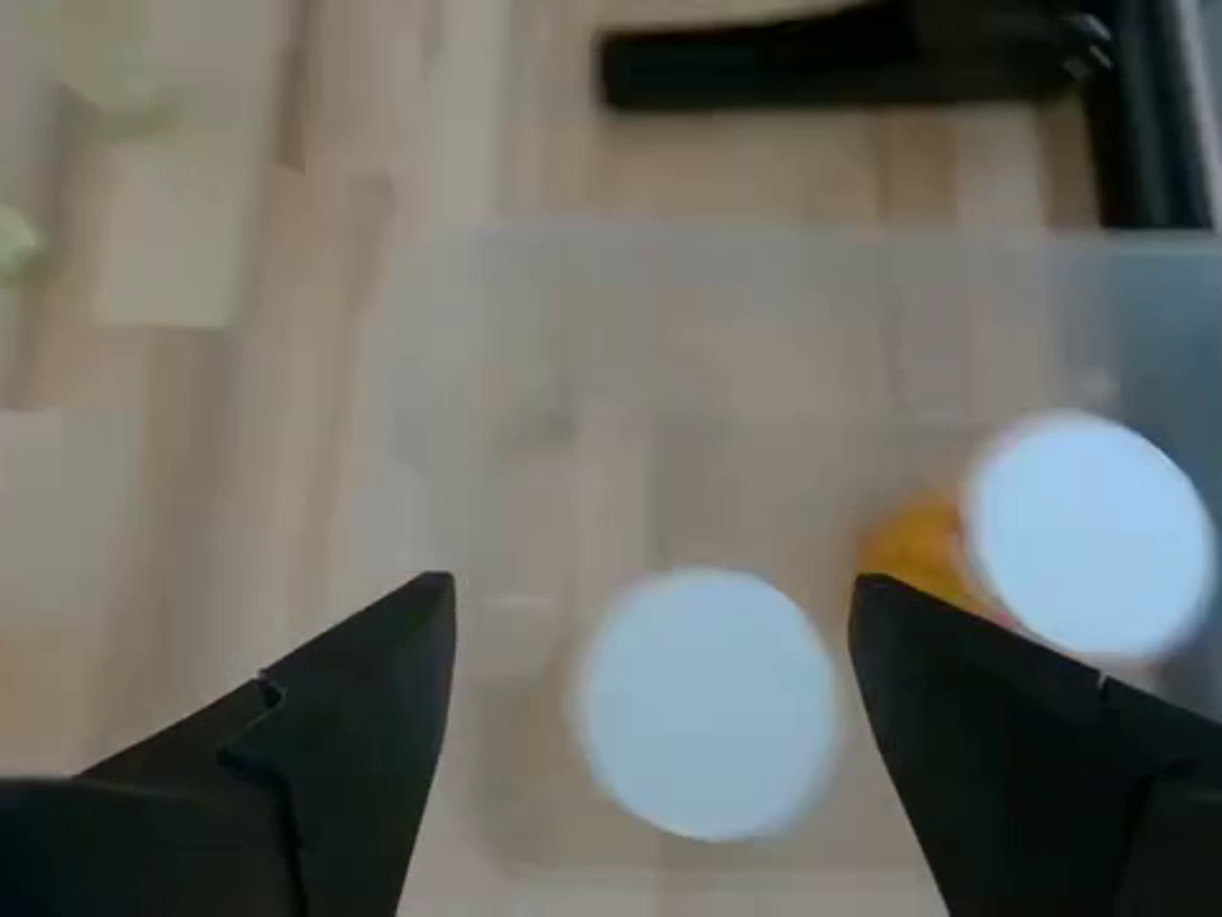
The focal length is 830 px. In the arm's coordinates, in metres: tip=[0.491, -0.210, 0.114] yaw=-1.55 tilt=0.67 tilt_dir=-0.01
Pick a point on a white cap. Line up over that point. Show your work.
White cap: at (1090, 536)
Where the gripper would land: (637, 642)
Offset right in the image ≈ 0.080 m
Offset up in the image ≈ 0.017 m
Image right, in the arm's axes = (cos(yaw), sin(yaw)) = (cos(-1.55), sin(-1.55)) = (0.021, -1.000)
Image up, in the arm's axes = (-sin(yaw), cos(yaw)) = (1.000, 0.021)
Move = offset right × image right + offset up × image up = 0.080 × (0.021, -1.000) + 0.017 × (1.000, 0.021) = (0.019, -0.080) m
Goal = tip + move = (0.491, -0.210) + (0.019, -0.080) = (0.510, -0.290) m
Length of the move = √(0.019² + (-0.080)²) = 0.082 m
Lined up before moving (within 0.02 m)? 0.082 ≥ 0.02, so no
